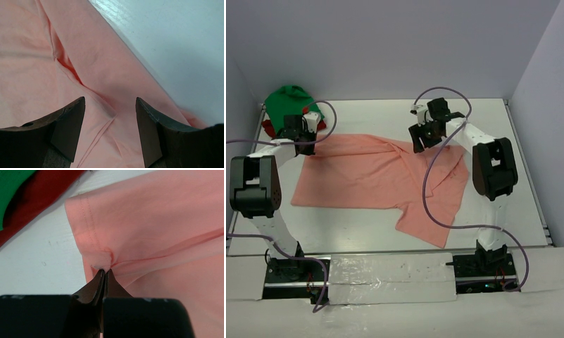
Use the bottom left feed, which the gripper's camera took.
What is the true 3D distance from the point at 193,198 to the green cloth near 12,184, in centimeters? Reply in plain English. The distance is about 19 centimeters.
What is the true 3D distance from the point at 196,244 to the point at 37,231, in centimeters? Reply in plain English. The distance is about 20 centimeters.
What is the true 3D distance from the point at 111,187 to the point at 10,275, in centimeters? Reply in plain English. The distance is about 19 centimeters.
